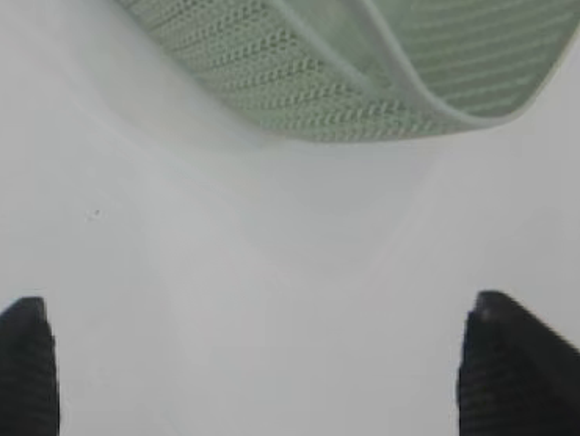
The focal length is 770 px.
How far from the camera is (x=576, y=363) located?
0.097m

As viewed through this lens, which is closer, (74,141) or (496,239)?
(74,141)

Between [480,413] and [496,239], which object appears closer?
[480,413]

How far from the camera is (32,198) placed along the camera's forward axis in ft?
0.734

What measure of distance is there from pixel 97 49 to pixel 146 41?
1.8cm

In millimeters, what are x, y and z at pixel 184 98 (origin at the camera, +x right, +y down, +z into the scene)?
(-36, -41, 258)

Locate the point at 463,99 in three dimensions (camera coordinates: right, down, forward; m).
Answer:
(0.056, -0.039, 0.250)

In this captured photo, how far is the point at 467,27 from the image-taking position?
0.950 ft

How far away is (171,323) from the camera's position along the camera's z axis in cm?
24.5

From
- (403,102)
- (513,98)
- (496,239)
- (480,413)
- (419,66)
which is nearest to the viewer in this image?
(480,413)

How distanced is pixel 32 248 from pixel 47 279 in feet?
0.033

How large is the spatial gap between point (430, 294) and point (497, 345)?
20.8cm

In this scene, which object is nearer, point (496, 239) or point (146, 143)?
point (146, 143)

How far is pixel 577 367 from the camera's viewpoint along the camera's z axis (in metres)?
0.096

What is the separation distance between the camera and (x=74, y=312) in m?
0.227

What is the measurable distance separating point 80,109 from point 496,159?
19.3cm

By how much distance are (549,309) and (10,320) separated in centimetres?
29.0

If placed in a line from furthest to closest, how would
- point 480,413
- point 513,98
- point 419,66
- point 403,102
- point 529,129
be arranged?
point 529,129, point 419,66, point 513,98, point 403,102, point 480,413

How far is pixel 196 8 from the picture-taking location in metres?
0.209

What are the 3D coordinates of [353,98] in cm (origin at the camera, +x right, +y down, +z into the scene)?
(1.7, -3.2, 20.4)

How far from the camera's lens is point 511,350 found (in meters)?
0.101

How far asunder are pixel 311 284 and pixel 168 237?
5.8 centimetres

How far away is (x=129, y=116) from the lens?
24.5 cm
